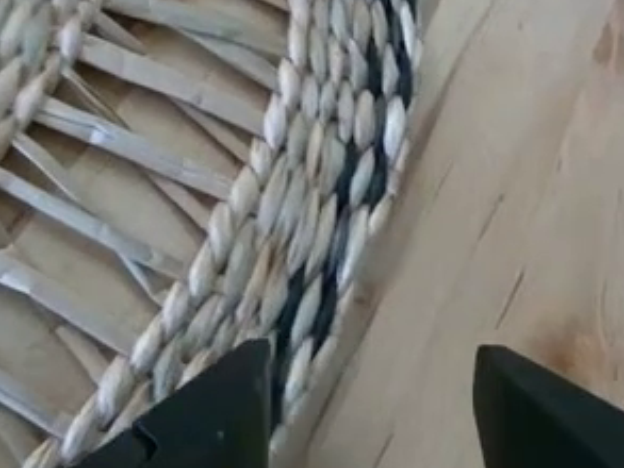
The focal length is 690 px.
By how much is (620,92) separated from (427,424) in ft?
0.363

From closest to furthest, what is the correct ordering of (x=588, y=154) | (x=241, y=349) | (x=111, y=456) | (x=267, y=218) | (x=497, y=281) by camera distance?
1. (x=111, y=456)
2. (x=241, y=349)
3. (x=267, y=218)
4. (x=497, y=281)
5. (x=588, y=154)

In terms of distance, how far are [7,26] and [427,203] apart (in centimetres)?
8.6

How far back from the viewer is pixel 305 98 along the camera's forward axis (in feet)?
0.452

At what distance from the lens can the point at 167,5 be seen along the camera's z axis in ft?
0.431

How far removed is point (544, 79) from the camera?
17.4cm

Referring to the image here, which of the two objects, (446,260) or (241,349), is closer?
(241,349)

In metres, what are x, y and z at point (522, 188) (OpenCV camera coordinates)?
(0.049, -0.011, 0.160)

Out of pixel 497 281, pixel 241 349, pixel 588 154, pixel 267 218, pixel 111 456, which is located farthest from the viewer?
pixel 588 154

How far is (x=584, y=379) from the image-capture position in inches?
5.92

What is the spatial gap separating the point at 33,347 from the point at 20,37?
53 mm

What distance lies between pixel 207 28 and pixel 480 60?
68 millimetres

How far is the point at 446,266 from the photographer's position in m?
0.144

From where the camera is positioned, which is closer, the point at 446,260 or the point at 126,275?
the point at 126,275

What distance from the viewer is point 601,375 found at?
153 millimetres

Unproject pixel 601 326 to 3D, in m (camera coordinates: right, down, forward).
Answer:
(0.067, 0.021, 0.157)

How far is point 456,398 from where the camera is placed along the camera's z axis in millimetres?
136

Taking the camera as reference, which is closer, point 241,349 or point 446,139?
point 241,349

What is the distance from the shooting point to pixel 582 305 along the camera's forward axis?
15.7cm

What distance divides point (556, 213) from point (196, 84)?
88mm

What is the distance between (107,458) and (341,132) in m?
0.087

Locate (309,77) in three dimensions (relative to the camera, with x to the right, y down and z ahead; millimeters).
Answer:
(0, -31, 140)

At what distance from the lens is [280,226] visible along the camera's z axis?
12.7 cm
